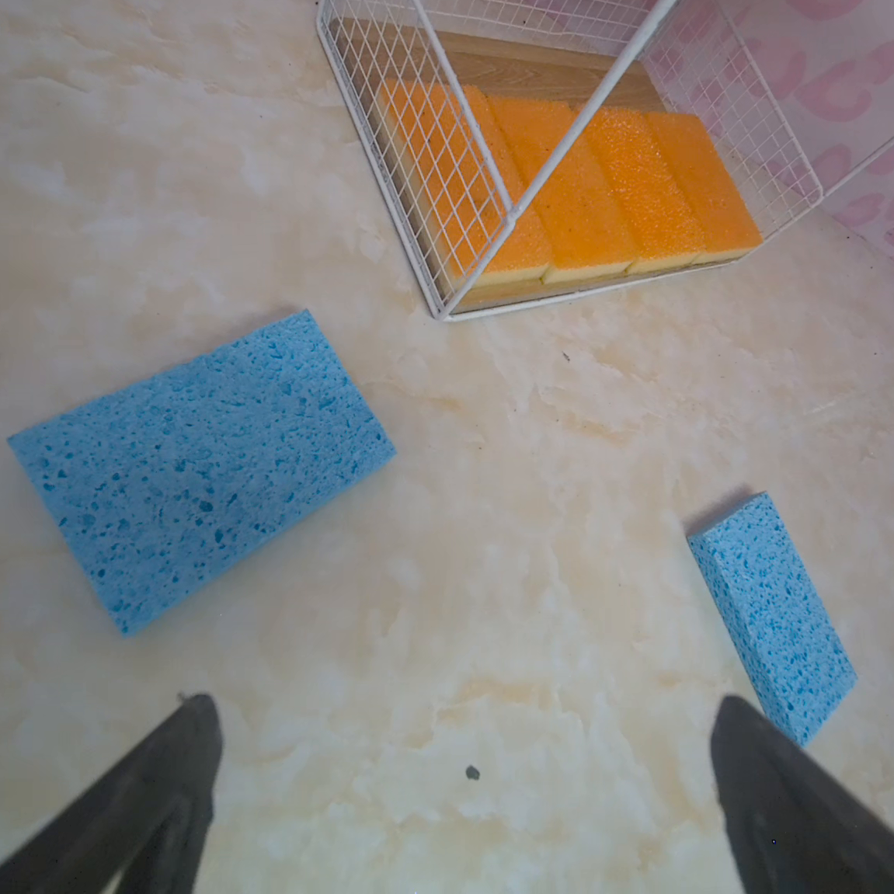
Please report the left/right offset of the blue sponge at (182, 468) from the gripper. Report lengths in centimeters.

10.4 centimeters to the left to line up with the blue sponge at (182, 468).

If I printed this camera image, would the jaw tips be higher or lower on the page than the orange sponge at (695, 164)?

The jaw tips are lower in the camera image.

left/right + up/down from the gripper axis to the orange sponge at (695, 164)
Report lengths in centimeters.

The alignment correction needed for the orange sponge at (695, 164) in the gripper's own frame is 18.6 centimeters to the right and 7.7 centimeters up.

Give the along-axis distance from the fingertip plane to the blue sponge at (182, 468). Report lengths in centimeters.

Still 11.0 centimeters.

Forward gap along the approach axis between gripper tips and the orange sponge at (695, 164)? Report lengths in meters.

Still 0.383 meters.

